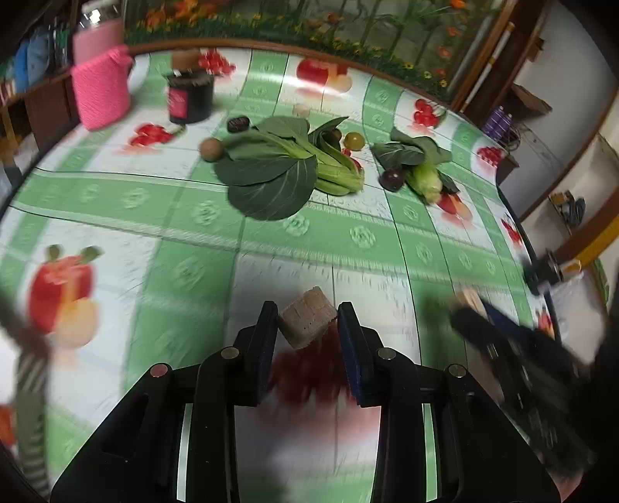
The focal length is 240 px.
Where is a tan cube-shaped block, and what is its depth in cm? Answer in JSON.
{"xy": [308, 321], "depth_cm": 10.4}
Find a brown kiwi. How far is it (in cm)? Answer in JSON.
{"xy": [211, 149], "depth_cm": 18.7}
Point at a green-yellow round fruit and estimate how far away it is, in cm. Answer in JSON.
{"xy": [354, 140], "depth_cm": 26.3}
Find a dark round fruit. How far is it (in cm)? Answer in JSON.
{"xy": [237, 124], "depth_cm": 22.3}
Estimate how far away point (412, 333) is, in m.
0.16
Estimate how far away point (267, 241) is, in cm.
17.0
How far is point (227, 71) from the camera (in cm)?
28.6
